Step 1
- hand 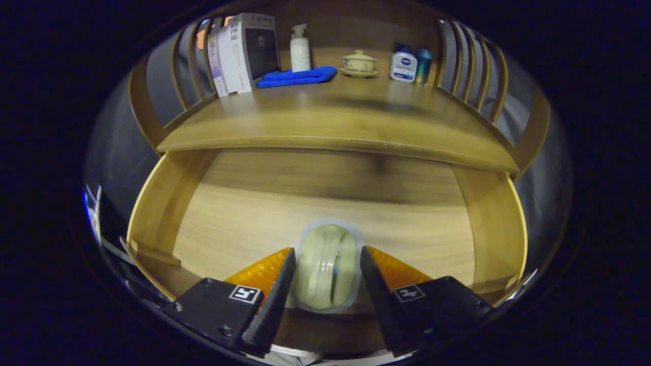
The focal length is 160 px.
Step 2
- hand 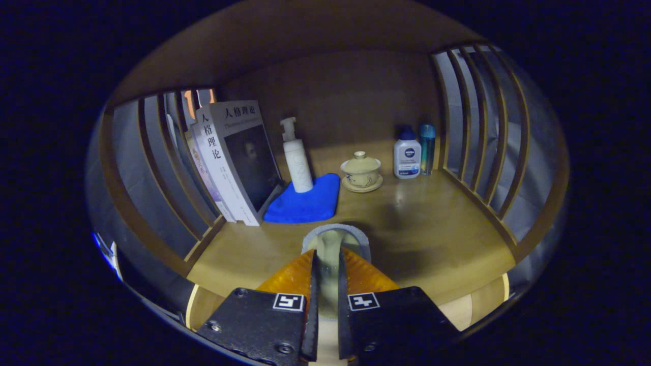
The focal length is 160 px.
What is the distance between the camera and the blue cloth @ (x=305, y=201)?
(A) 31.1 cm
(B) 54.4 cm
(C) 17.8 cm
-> A
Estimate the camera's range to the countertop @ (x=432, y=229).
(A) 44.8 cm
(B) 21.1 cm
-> B
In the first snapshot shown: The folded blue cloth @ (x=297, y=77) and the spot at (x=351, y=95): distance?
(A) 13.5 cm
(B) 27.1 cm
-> A
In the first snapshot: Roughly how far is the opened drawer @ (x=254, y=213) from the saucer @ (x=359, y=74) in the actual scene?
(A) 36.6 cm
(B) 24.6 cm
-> A
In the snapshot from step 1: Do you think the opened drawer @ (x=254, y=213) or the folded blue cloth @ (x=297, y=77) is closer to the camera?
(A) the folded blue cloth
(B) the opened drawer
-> B
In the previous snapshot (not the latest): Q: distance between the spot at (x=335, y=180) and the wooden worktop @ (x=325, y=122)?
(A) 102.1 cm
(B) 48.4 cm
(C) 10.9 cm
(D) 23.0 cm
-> C
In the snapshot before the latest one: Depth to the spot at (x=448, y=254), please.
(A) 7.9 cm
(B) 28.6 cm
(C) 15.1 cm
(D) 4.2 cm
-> C
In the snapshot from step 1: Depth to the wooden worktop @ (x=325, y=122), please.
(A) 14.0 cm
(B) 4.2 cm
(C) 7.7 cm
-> A
